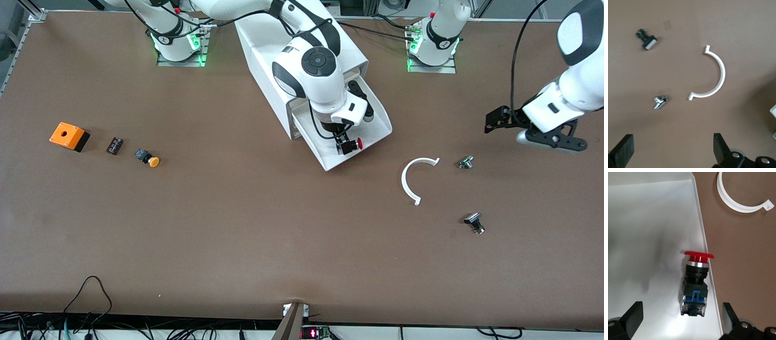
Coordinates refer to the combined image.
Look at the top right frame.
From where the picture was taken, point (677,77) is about 18.6 in away.
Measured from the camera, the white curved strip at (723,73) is 18.6 in away.
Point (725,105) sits 20.0 in from the camera.
